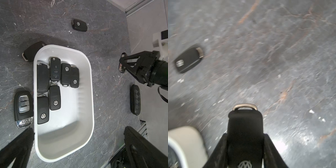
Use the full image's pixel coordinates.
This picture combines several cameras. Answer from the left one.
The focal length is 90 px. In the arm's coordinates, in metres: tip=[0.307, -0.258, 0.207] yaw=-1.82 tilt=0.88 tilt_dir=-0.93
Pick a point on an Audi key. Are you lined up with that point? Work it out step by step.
Audi key: pixel (24, 107)
Going straight down, the gripper lands at: (36, 112)
Error right in the image ~ -0.026 m
Error up in the image ~ 0.011 m
Image right, in the arm's axes = (cos(yaw), sin(yaw)) = (cos(-1.82), sin(-1.82)) = (-0.247, -0.969)
Image up, in the arm's axes = (-sin(yaw), cos(yaw)) = (0.969, -0.247)
Move = error right * image right + error up * image up = -0.026 * (-0.247, -0.969) + 0.011 * (0.969, -0.247) = (0.017, 0.022) m
New position = tip + move = (0.307, -0.258) + (0.017, 0.022) = (0.324, -0.236) m
Length of the move = sqrt(0.017**2 + 0.022**2) = 0.028 m
Lined up (within 0.02 m)? 0.028 >= 0.02, so no
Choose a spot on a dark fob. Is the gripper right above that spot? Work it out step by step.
Dark fob: pixel (33, 50)
Going straight down, the gripper lands at: (36, 112)
Error right in the image ~ -0.018 m
Error up in the image ~ 0.143 m
Image right, in the arm's axes = (cos(yaw), sin(yaw)) = (cos(-1.82), sin(-1.82)) = (-0.247, -0.969)
Image up, in the arm's axes = (-sin(yaw), cos(yaw)) = (0.969, -0.247)
Move = error right * image right + error up * image up = -0.018 * (-0.247, -0.969) + 0.143 * (0.969, -0.247) = (0.143, -0.018) m
New position = tip + move = (0.307, -0.258) + (0.143, -0.018) = (0.450, -0.276) m
Length of the move = sqrt(0.143**2 + (-0.018)**2) = 0.144 m
Lined up (within 0.02 m)? 0.144 >= 0.02, so no
